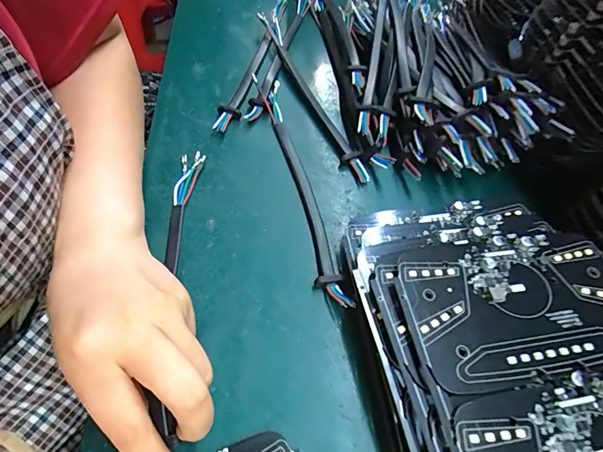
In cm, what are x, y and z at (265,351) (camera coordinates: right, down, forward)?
(-2.2, 7.6, 22.5)

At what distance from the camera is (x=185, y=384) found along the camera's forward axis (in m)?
0.16

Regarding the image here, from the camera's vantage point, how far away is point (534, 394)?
0.600 feet

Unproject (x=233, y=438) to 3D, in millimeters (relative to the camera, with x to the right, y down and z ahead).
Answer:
(-36, 112, 197)

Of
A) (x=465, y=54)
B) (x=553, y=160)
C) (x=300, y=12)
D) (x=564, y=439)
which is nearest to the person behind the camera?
(x=564, y=439)

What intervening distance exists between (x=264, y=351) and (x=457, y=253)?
0.418 feet

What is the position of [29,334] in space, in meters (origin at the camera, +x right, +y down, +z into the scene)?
(-0.175, 0.070, 0.238)

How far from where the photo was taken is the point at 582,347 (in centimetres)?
19.9

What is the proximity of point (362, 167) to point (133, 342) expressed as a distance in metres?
0.21

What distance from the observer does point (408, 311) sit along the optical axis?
0.20m

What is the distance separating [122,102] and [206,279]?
15.6 cm

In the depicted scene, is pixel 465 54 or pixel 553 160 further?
pixel 465 54

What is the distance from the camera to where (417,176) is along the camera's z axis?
0.950 feet

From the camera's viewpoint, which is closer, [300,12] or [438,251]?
[438,251]

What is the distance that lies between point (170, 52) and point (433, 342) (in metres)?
0.34

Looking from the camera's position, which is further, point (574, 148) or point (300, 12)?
point (300, 12)

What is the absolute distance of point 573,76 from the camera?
0.874 ft

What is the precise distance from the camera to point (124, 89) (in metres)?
0.29

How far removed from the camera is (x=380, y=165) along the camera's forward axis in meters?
0.30

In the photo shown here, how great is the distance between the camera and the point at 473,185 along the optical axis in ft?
0.99

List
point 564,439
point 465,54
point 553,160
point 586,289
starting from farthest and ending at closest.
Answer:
point 465,54
point 553,160
point 586,289
point 564,439

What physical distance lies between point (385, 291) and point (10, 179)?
197 mm

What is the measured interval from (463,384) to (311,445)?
8.5 centimetres
